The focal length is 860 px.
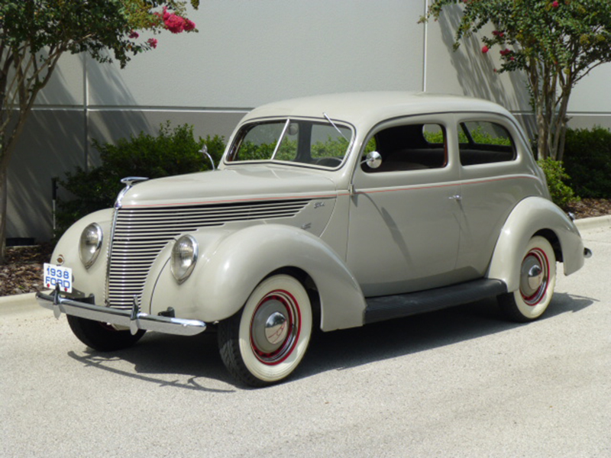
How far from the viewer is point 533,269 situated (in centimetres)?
726

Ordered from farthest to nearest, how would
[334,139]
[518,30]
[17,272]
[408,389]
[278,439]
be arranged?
[518,30] → [17,272] → [334,139] → [408,389] → [278,439]

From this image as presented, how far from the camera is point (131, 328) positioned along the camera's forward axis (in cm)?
531

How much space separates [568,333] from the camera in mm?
6855

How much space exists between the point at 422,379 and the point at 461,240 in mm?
1556

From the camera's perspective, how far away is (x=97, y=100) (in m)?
10.6

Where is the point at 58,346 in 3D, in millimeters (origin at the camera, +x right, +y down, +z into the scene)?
(-1884, 900, 6539)

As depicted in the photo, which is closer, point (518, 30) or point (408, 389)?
point (408, 389)

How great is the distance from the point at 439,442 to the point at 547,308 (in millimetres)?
3595

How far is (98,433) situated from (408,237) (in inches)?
112

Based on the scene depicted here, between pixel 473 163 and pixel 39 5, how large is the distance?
4.14m

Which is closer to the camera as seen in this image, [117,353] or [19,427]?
[19,427]

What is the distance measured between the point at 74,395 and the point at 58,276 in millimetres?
842

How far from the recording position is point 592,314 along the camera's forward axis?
7527 millimetres

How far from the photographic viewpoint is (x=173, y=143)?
10.2m

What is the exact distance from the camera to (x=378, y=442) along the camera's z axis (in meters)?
4.58

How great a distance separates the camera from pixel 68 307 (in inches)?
222

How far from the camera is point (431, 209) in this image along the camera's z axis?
21.8 ft

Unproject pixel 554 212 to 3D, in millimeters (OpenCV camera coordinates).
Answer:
(2141, -141, 7363)

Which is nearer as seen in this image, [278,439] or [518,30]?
[278,439]

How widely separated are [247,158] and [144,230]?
1.80 m

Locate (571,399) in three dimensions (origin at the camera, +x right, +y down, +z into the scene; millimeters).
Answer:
(1634, 1048, 5266)

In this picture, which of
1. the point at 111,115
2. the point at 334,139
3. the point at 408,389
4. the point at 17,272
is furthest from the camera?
the point at 111,115
